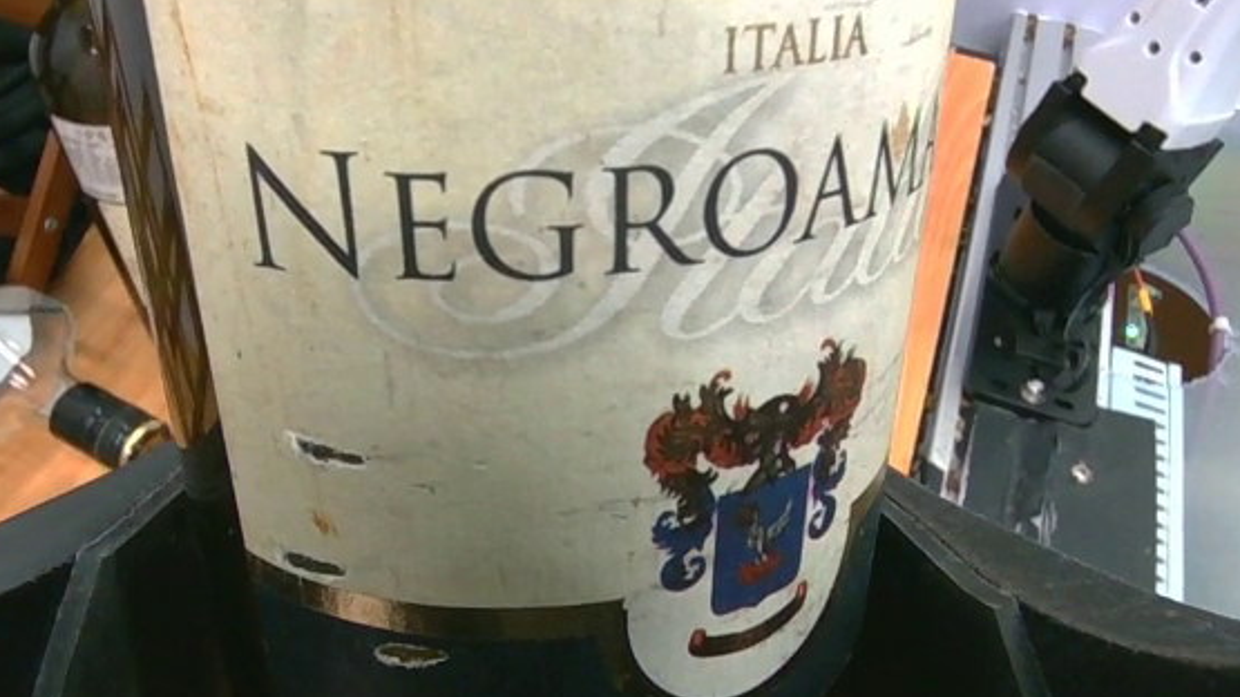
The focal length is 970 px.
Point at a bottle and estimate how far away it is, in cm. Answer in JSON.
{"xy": [523, 7], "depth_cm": 5.5}
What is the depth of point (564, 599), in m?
0.072
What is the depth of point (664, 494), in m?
0.070
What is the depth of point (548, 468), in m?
0.067
